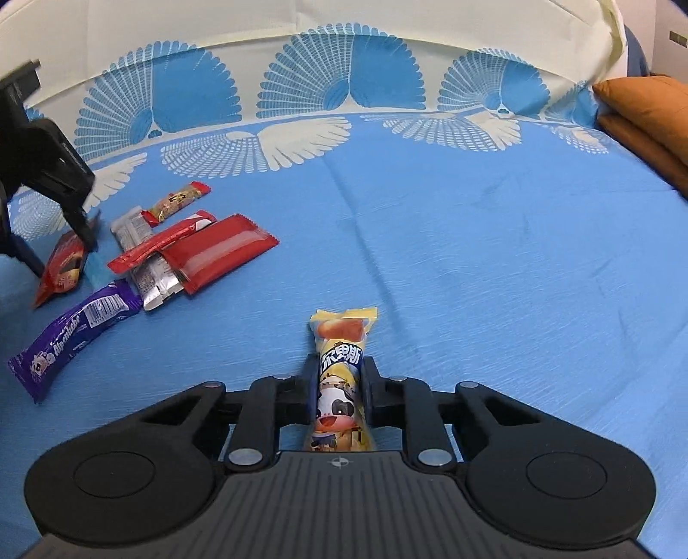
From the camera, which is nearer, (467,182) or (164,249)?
(164,249)

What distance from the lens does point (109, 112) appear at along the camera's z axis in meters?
0.323

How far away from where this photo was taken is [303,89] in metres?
0.404

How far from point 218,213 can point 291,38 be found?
11.99 inches

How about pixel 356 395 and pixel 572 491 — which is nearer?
pixel 572 491

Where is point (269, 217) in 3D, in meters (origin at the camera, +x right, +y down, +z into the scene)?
(-0.060, -0.058, 0.257)

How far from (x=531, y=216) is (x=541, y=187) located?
0.077 m

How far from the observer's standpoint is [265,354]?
0.551 ft

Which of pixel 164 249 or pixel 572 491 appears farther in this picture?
pixel 164 249

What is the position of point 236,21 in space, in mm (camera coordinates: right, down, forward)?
(-148, -371, 316)

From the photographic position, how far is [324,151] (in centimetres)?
34.5

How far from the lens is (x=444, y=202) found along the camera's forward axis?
0.883ft

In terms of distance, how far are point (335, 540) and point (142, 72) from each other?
0.520 meters

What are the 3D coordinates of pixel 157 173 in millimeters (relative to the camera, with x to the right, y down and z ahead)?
(-228, -141, 332)

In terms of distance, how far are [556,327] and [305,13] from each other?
48.8 cm

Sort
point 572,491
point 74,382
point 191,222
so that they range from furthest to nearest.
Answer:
point 191,222 → point 74,382 → point 572,491

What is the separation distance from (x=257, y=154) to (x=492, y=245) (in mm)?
276

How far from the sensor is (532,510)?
3.7 cm

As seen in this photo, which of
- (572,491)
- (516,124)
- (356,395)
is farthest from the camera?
(516,124)

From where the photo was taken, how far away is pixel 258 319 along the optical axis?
0.185 metres

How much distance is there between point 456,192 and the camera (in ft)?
0.924

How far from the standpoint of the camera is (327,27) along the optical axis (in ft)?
1.167

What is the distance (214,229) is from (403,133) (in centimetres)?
28.2
